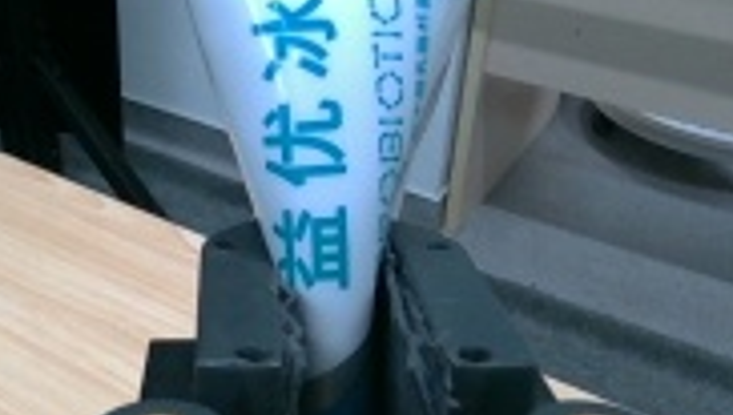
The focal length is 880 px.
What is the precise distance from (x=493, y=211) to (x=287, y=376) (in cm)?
161.5

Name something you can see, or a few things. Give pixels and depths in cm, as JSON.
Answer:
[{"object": "tube", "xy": [324, 34], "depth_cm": 8.8}]

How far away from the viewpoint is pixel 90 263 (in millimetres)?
517

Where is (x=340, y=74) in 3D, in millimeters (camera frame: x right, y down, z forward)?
(-3, -13, 89)

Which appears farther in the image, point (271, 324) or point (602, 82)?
point (602, 82)

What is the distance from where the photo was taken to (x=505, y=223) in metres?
1.65

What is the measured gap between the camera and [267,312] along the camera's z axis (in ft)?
0.28

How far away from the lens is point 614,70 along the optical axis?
135.5 cm

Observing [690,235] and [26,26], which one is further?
[690,235]

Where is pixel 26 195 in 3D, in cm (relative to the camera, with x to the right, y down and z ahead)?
(-23.3, -0.8, 57.4)

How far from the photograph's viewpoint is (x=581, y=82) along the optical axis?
1.39 metres

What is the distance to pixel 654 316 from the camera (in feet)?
4.77

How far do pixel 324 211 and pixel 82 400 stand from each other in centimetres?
37.0

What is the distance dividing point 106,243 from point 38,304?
0.221ft

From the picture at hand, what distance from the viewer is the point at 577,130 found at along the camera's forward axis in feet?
6.42

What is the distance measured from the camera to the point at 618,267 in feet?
5.08

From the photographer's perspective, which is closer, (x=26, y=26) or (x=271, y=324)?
(x=271, y=324)

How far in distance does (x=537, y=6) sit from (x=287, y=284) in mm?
1333
